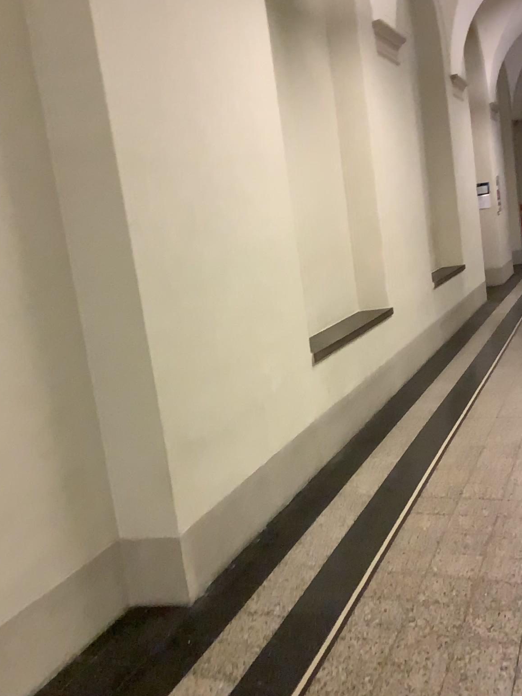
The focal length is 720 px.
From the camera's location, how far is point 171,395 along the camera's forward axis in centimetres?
298

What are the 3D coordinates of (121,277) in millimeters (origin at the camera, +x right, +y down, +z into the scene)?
(-545, -275, 2782)

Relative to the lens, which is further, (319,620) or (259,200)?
(259,200)

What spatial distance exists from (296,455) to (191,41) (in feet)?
7.29

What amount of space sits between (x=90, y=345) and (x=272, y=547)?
4.23ft

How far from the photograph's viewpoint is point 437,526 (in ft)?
10.9

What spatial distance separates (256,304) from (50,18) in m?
1.64

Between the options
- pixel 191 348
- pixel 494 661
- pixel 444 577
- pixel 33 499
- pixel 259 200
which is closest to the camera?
pixel 494 661

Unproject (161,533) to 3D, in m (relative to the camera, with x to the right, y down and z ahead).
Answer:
(-0.41, 0.76, 2.95)

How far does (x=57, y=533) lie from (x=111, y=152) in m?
1.44

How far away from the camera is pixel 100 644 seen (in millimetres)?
2731

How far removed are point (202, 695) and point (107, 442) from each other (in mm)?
1044

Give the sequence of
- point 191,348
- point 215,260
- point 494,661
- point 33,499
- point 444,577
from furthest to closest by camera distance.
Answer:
point 215,260
point 191,348
point 444,577
point 33,499
point 494,661

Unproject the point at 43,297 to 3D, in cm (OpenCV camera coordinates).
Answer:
(-81, -19, 267)

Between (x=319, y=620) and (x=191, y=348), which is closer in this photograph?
(x=319, y=620)

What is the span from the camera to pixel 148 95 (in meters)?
2.89

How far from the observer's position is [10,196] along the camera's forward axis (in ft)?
8.27

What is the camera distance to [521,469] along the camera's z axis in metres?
3.82

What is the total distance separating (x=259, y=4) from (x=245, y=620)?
10.7 feet

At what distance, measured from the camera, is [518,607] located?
257 centimetres

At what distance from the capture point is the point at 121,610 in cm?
295

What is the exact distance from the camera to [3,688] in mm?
2387
